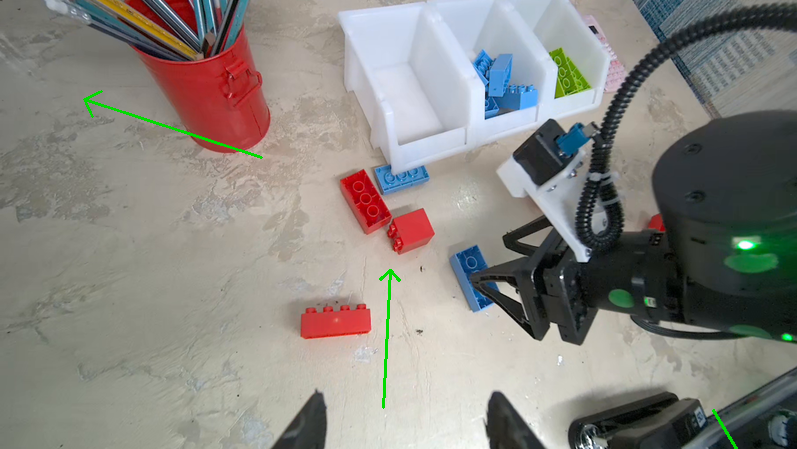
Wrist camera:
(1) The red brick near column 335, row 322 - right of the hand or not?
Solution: No
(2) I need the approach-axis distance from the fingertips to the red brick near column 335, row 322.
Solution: 15.2 cm
